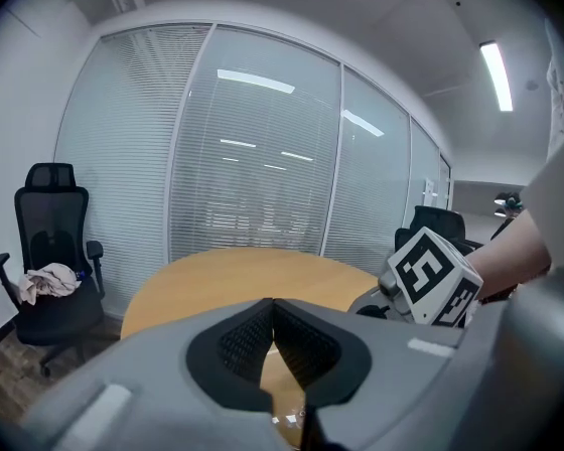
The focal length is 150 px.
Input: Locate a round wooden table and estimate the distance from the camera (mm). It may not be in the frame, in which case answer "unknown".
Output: column 243, row 271, 599 millimetres
